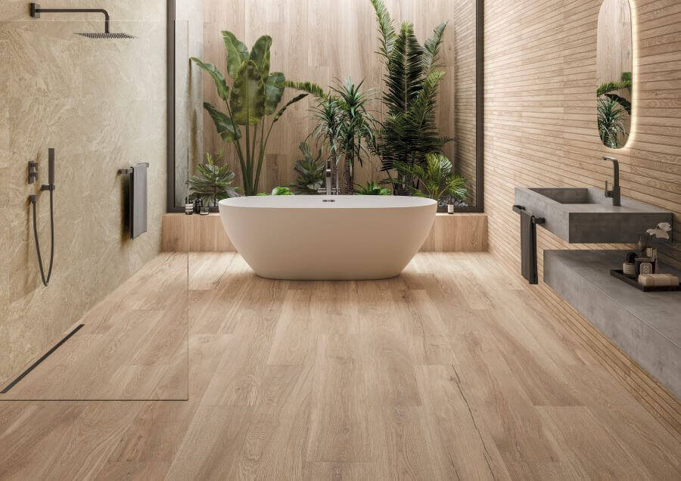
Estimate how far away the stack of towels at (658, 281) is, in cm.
265.0
